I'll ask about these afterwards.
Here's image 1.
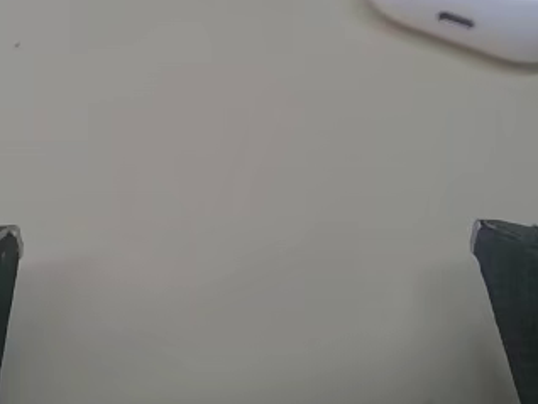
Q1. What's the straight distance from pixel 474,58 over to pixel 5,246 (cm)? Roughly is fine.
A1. ~12 cm.

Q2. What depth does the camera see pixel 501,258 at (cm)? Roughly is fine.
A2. ~10 cm.

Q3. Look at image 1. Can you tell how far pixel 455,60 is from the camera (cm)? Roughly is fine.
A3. ~16 cm.

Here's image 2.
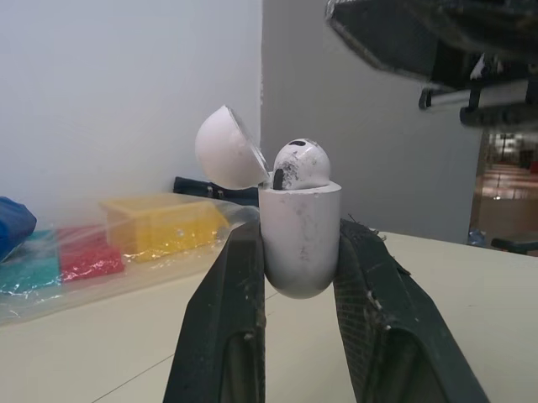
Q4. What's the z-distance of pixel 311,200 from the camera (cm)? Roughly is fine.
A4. ~7 cm.

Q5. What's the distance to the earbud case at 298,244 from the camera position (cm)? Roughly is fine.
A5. ~8 cm.

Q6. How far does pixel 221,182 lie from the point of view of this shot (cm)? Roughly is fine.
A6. ~8 cm.

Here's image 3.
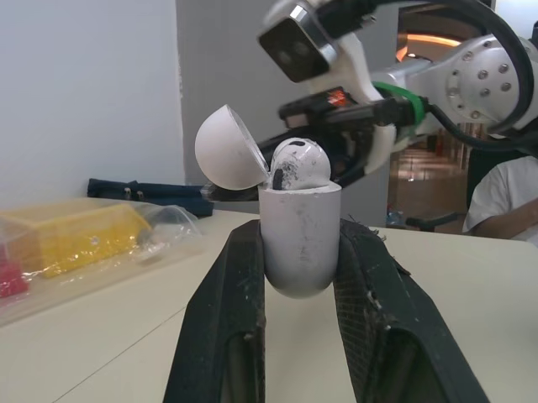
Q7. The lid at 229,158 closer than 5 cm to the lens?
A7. Nope.

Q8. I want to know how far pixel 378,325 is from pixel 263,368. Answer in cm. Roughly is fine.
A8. ~2 cm.

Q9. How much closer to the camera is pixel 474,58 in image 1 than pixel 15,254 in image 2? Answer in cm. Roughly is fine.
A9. 25 cm.

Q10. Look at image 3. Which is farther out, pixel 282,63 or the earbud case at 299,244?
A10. Pixel 282,63.

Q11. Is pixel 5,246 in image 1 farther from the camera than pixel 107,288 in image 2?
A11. Nope.

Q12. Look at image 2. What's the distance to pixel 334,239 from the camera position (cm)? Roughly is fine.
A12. ~8 cm.

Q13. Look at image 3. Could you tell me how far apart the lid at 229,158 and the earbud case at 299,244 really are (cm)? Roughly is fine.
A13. ~3 cm.

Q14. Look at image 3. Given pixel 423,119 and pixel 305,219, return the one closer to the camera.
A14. Pixel 305,219.

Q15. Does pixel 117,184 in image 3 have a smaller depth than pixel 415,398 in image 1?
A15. Nope.

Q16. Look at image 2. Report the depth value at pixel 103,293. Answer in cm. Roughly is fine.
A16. ~36 cm.

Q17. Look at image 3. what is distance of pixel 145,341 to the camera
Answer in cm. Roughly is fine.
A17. ~28 cm.

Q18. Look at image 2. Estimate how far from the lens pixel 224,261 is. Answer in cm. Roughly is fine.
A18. ~7 cm.

